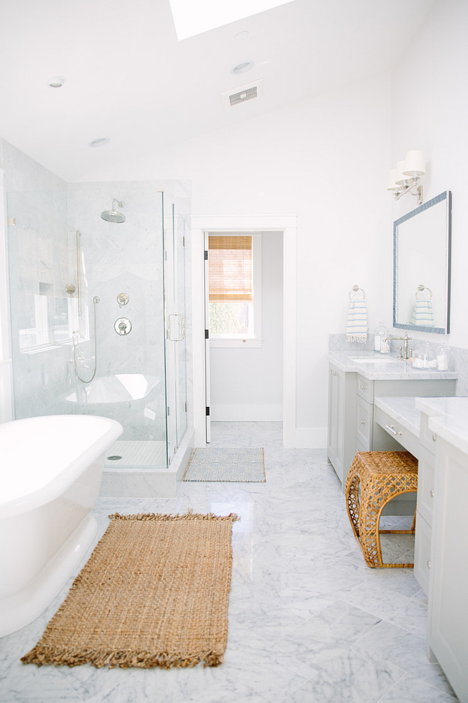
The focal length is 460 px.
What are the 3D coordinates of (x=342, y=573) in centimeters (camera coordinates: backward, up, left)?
(-216, -105, -51)

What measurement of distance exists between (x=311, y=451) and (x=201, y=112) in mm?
2891

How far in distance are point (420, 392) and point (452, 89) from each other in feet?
5.83

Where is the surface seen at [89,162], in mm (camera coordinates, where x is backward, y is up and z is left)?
(-3705, 1520, 1165)

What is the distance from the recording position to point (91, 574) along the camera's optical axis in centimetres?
214

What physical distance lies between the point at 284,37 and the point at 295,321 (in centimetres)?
205

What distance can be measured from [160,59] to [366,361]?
2257 millimetres

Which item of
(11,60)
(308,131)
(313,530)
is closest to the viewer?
(11,60)

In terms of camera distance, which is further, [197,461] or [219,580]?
[197,461]

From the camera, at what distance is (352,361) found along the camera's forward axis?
324cm

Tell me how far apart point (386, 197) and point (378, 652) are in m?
3.34

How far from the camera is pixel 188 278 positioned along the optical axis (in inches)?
158

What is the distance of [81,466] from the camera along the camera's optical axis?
75.3 inches

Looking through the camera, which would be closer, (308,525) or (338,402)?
(308,525)

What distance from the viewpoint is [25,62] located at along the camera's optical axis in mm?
2207

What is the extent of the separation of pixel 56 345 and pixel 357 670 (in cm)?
261

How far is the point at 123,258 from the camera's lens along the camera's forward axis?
3.27 m

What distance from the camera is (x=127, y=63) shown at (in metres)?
2.50

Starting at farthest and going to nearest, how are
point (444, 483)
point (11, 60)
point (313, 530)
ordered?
1. point (313, 530)
2. point (11, 60)
3. point (444, 483)

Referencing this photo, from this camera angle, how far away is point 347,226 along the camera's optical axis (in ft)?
12.9

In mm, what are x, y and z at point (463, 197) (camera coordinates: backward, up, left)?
(-2564, 858, -1282)

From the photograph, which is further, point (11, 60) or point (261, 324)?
point (261, 324)

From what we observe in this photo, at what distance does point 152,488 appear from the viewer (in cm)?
302
